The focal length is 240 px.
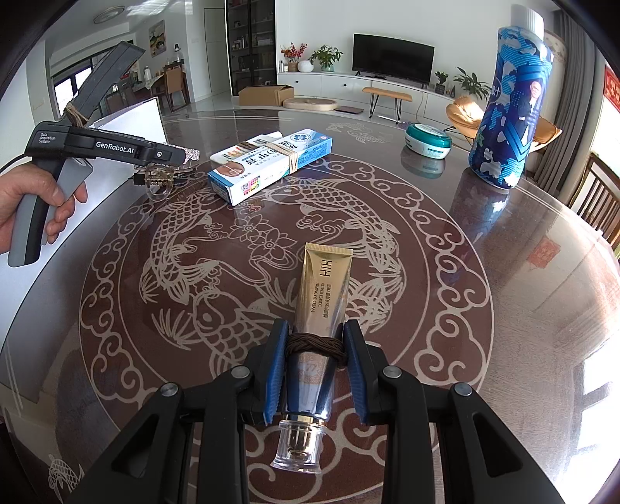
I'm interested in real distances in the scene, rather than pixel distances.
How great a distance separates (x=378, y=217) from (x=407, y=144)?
192 millimetres

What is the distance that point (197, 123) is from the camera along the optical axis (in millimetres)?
420

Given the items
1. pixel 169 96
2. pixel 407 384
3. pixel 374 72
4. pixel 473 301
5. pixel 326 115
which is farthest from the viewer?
pixel 169 96

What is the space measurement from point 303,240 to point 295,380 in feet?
0.358

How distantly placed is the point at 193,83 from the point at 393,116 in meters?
3.538

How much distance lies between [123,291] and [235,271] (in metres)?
0.100

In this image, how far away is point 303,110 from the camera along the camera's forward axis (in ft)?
7.201

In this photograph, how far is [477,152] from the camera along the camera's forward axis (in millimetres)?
247

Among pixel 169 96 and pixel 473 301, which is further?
pixel 169 96

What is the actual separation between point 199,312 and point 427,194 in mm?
238

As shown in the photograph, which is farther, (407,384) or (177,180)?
(177,180)

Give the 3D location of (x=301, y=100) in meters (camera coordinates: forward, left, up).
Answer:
(2.306, 0.157, 1.935)

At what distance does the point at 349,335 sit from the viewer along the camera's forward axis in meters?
0.100

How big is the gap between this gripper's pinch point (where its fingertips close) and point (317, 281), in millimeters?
28

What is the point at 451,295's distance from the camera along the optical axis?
0.146 meters

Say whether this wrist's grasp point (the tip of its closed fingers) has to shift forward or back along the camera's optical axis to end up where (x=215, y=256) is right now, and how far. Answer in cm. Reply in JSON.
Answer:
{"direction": "forward", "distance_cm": 3.8}

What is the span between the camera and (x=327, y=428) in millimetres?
97

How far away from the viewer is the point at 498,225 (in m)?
0.200

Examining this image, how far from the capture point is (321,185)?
227 mm

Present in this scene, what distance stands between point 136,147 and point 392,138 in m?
0.352

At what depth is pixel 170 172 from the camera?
0.207 meters

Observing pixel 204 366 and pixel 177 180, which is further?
pixel 177 180

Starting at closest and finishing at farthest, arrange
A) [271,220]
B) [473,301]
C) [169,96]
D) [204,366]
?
[204,366] < [473,301] < [271,220] < [169,96]

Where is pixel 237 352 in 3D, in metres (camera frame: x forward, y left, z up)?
(0.122, 0.043, -0.049)

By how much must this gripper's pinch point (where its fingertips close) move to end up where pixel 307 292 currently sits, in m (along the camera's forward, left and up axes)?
(-0.005, 0.005, 0.022)

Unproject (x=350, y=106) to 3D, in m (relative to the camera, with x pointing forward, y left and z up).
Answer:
(2.301, -0.417, 1.851)

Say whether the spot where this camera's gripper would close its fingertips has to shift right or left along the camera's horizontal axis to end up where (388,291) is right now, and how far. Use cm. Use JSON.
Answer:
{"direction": "right", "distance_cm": 4.7}
